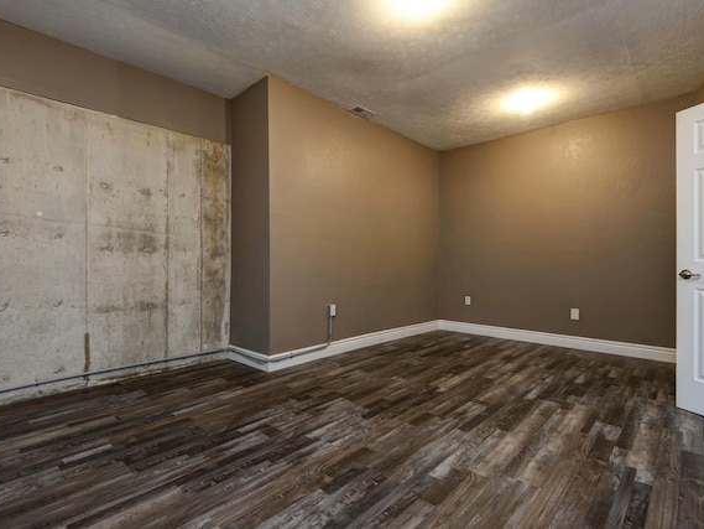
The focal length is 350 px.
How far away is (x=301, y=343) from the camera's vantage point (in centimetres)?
356

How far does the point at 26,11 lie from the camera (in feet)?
8.21

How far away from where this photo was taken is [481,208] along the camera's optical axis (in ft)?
16.2

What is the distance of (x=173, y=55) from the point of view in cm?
298

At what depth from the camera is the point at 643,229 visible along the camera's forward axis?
369cm

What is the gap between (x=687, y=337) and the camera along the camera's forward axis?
2398 millimetres

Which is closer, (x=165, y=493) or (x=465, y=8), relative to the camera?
(x=165, y=493)

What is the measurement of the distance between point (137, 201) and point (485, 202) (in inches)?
164

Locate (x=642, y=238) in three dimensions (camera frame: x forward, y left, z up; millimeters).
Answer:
(3693, -3125, 279)

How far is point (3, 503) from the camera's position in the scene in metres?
1.51

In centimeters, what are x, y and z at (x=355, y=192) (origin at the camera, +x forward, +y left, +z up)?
(414, -5, 84)

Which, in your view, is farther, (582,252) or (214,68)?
(582,252)

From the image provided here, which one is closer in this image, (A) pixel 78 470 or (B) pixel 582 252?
(A) pixel 78 470

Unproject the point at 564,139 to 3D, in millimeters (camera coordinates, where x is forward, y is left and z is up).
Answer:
(4187, -2579, 1512)

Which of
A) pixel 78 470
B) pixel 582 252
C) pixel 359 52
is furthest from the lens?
pixel 582 252

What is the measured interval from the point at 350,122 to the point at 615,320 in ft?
12.3

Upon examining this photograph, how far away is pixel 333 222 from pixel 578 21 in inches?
103

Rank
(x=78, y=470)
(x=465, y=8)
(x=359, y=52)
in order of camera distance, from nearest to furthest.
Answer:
(x=78, y=470)
(x=465, y=8)
(x=359, y=52)

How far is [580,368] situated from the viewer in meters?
3.34

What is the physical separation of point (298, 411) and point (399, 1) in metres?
2.78

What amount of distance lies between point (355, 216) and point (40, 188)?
2.78m

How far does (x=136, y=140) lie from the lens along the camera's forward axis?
3.16m

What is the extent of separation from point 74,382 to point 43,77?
7.73 feet
